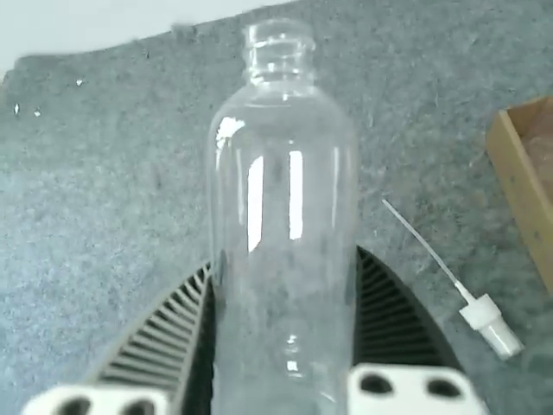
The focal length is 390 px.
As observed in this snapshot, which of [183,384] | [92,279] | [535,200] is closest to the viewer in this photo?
[183,384]

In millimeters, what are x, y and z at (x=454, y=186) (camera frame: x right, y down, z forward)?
(145, -20, 317)

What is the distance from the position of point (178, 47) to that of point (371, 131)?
9.82 inches

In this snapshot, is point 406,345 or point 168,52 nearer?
point 406,345

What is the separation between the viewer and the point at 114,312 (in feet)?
1.175

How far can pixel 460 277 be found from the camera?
0.295 meters

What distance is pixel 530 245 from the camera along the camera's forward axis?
28.7 cm

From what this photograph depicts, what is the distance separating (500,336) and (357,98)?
0.228 m

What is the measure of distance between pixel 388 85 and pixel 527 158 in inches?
5.38

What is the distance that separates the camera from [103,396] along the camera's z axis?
79mm

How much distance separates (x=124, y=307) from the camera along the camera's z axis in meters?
0.357

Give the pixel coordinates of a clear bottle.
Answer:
(285, 200)

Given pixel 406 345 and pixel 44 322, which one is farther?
pixel 44 322

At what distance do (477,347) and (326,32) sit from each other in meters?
0.319

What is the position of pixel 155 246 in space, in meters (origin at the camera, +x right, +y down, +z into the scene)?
(-0.114, 0.034, 0.369)

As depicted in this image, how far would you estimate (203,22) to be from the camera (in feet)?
1.464

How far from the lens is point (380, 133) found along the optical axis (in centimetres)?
34.7

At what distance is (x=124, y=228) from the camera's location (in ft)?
1.265
